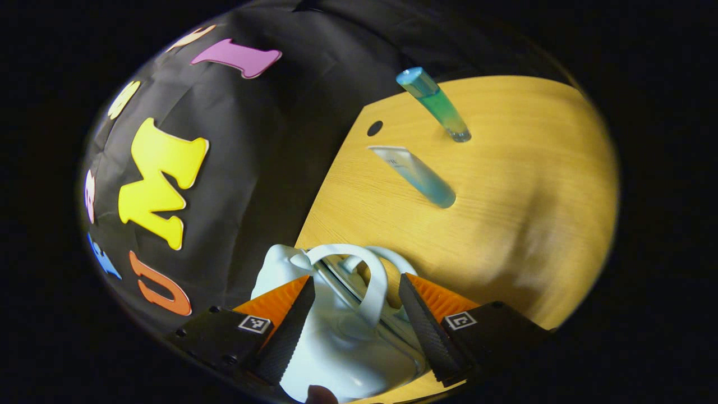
> How far from the camera would you say the blue-green bottle at x=437, y=106 is?
(A) 10cm
(B) 16cm
(B)
> How far from the camera would you say the wooden table at x=505, y=196 is?
(A) 14cm
(B) 8cm
(A)
> How far from the camera would you say the surface at x=464, y=280 is?
(A) 15cm
(B) 10cm
(A)
> How far from the camera would you say the surface at x=258, y=142 is?
(A) 32cm
(B) 69cm
(A)
> How far from the camera would you say the surface at x=378, y=220 is?
(A) 44cm
(B) 16cm
(C) 27cm
(C)
